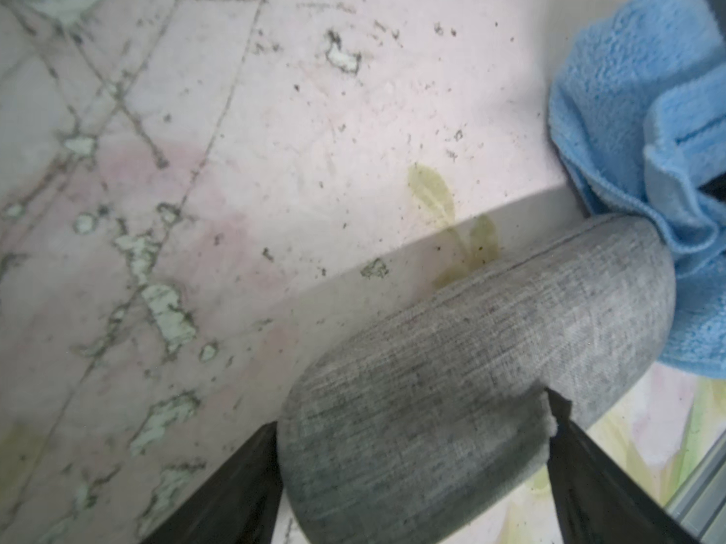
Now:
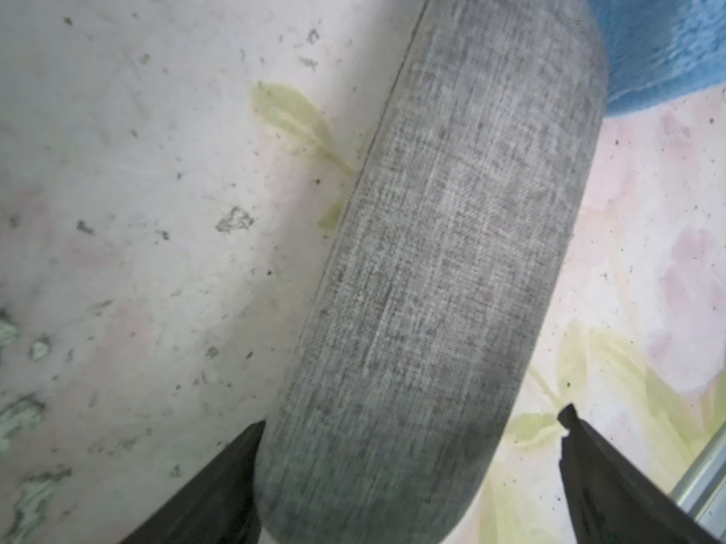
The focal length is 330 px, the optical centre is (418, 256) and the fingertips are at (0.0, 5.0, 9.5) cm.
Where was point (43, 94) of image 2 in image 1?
[265, 140]
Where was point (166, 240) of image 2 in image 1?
[324, 276]
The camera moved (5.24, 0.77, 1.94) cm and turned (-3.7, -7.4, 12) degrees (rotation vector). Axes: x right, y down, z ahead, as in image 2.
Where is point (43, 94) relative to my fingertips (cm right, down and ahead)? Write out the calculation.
Match in image 1: (265, 140)
Lens distortion: small
Corrected for the turn = (265, 140) rotated by (3.7, 7.4, -12) degrees = (289, 152)
Shift in x = 289 - 43 = 246 px
Pixels from centre = 289 - 418 = -129 px
Depth = (focal length · move right - pixels from centre · move ahead) / shift = (330 · 5.24 - (-129) · 1.94) / 246 = (1729.2 - (-250.26)) / 246 = 1979.46 / 246 = 8.0 cm
Right of the camera ≈ -9.1 cm
Down from the camera ≈ -3.7 cm
From the fingertips = (right, down, depth) - fingertips = (-9.1, -3.7, 8.0) - (0.0, 5.0, 9.5) = (-9.1, -8.7, -1.5) cm
Would closing now pinch that exact spot? no
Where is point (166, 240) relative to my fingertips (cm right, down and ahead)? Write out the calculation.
Match in image 1: (324, 276)
Lens distortion: small
Corrected for the turn = (324, 276) rotated by (3.7, 7.4, -12) degrees = (372, 269)
Shift in x = 372 - 166 = 206 px
Pixels from centre = 372 - 418 = -46 px
Depth = (focal length · move right - pixels from centre · move ahead) / shift = (330 · 5.24 - (-46) · 1.94) / 206 = (1729.2 - (-89.24)) / 206 = 1818.44 / 206 = 8.8 cm
Right of the camera = (x - centre x) · depth / focal length = (166 - 418) · 8.8 / 330 = -6.7 cm
Down from the camera = (y - centre y) · depth / focal length = (240 - 256) · 8.8 / 330 = -0.4 cm
From the fingertips = (right, down, depth) - fingertips = (-6.7, -0.4, 8.8) - (0.0, 5.0, 9.5) = (-6.7, -5.4, -0.7) cm
Would closing now pinch that exact spot? no
